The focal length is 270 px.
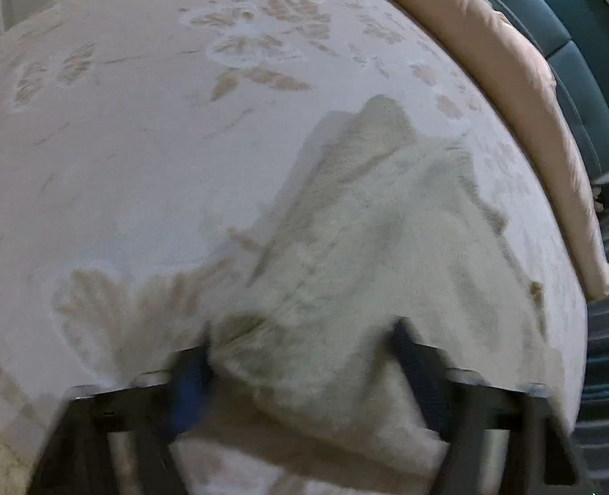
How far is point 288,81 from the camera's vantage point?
0.588ft

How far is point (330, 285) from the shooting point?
0.485 feet

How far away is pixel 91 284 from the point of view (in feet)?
0.307

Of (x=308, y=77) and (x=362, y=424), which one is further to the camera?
(x=308, y=77)

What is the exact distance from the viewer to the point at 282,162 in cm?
15.7

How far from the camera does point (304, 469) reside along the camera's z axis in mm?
113

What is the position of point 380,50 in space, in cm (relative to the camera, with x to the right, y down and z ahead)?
(9.5, -25.2, 27.3)

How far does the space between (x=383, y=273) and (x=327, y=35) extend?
251mm

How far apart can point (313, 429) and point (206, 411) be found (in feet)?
0.179

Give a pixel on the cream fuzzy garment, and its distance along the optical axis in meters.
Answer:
(367, 249), 0.167 meters

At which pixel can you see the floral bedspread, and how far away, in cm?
(140, 142), 11.9 cm

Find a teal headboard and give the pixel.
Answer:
[583,44]

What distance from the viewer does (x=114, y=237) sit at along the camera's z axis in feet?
0.341

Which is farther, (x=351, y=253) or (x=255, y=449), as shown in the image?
(x=351, y=253)

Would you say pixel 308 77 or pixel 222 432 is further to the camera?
pixel 308 77

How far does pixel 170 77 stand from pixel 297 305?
16.1 cm

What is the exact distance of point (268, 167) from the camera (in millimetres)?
152

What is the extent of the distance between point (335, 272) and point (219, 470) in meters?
0.124

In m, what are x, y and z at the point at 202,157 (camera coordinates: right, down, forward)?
(-0.055, -0.048, 0.134)

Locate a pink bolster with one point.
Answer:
[526,88]

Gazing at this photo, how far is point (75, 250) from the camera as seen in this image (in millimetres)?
93
